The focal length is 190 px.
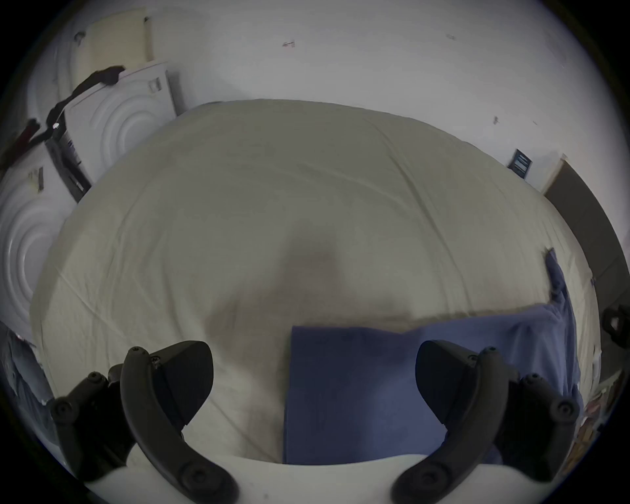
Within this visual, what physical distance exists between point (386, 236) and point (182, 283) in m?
0.174

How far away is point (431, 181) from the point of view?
22.8cm

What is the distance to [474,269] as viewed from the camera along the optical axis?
0.151 metres

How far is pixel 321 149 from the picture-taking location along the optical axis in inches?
9.28

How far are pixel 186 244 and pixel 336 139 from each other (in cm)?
25.8

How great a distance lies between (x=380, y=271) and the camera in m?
0.140

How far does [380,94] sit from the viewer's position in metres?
0.552

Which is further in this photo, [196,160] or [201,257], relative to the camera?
[196,160]

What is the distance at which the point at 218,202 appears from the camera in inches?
6.51

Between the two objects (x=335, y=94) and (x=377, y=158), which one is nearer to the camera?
(x=377, y=158)

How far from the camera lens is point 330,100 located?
475 mm

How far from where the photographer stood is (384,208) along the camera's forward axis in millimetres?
179

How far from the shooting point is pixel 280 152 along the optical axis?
222 millimetres

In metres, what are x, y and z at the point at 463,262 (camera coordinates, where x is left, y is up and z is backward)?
(-0.152, -0.010, -0.153)

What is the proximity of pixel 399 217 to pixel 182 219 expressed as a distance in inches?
8.53

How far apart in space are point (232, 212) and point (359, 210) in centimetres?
12.0

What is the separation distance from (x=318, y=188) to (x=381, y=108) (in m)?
0.724

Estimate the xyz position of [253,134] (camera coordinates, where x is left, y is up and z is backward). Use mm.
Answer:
(101, 194, -255)

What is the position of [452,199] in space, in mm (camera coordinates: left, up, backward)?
(-194, 76, -212)

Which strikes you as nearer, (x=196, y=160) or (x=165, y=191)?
(x=165, y=191)

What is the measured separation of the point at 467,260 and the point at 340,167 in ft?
0.598

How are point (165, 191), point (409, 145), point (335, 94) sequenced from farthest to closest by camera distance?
1. point (335, 94)
2. point (409, 145)
3. point (165, 191)

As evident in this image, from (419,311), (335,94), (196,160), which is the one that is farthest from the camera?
(335,94)
